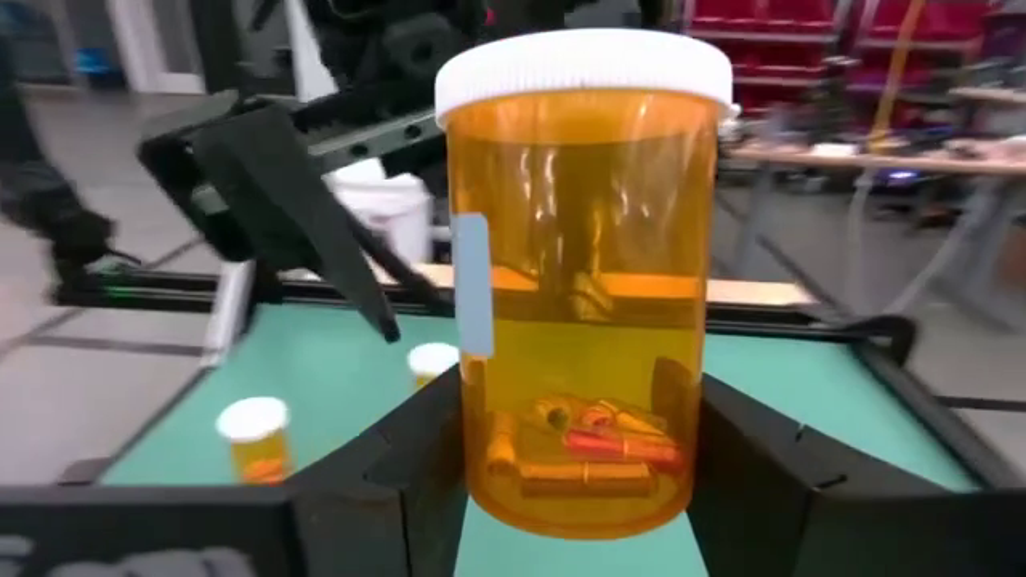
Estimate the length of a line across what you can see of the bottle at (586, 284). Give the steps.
Real size ≈ 3.9 cm
Opposite edges: (456, 284), (706, 284)
Apparent size = 706 − 456 = 250 px
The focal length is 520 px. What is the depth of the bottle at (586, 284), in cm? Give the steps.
Depth = focal length × real size ÷ apparent size = 520 × 3.9 ÷ 250 = 8.1 cm
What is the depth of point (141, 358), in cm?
197.4
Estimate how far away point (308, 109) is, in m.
0.168
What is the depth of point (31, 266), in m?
2.629
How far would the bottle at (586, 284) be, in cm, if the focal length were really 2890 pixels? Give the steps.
Depth = focal length × real size ÷ apparent size = 2890 × 3.9 ÷ 250 = 45.1 cm
